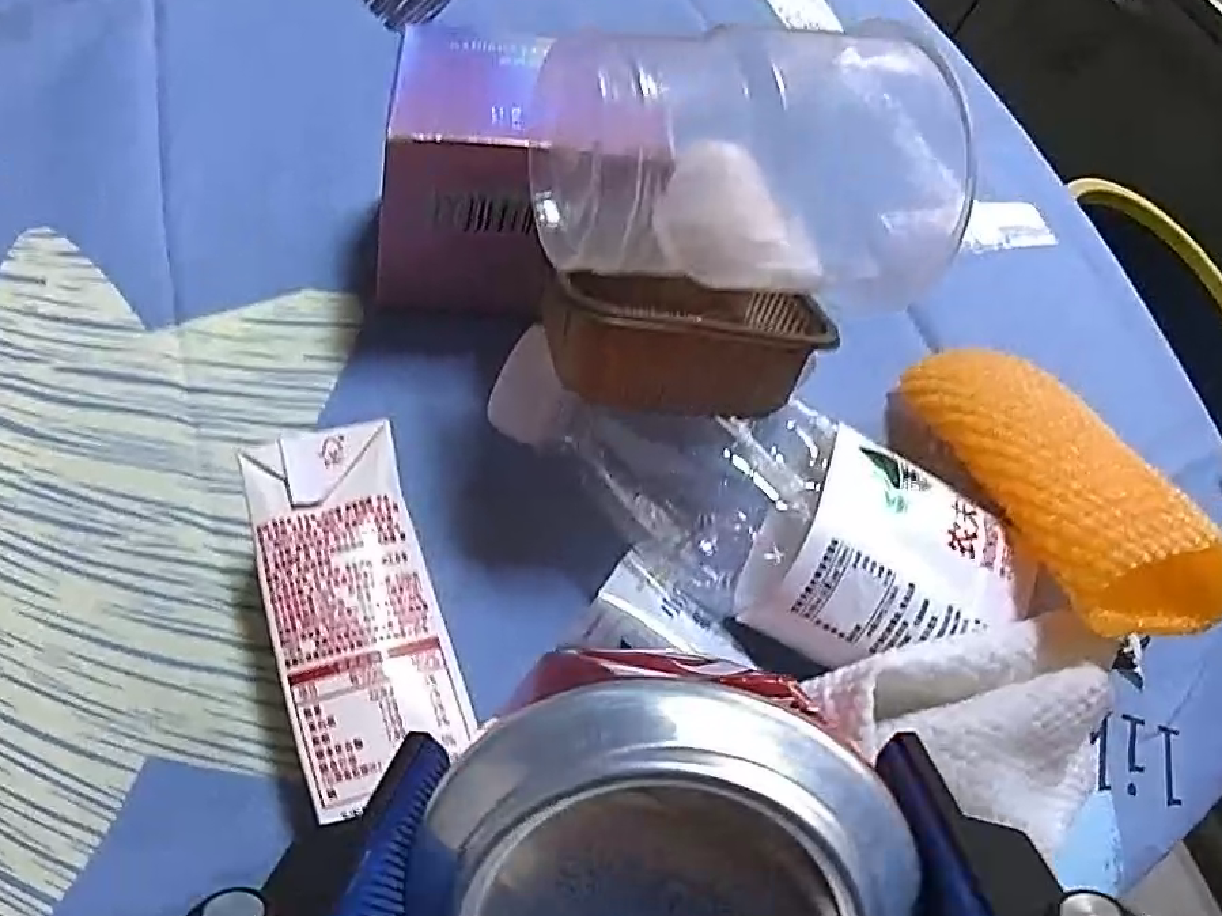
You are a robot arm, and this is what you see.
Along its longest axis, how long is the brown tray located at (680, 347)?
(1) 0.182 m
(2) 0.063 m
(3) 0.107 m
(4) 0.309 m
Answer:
2
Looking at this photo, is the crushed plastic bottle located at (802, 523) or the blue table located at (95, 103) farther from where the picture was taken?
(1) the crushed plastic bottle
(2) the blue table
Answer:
2
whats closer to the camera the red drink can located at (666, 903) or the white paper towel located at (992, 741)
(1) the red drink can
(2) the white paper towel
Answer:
1
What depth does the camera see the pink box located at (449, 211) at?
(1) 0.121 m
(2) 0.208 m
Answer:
2
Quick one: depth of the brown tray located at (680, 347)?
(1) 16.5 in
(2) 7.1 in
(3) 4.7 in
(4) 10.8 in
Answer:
2
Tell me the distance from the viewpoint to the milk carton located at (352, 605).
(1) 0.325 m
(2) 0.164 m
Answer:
2
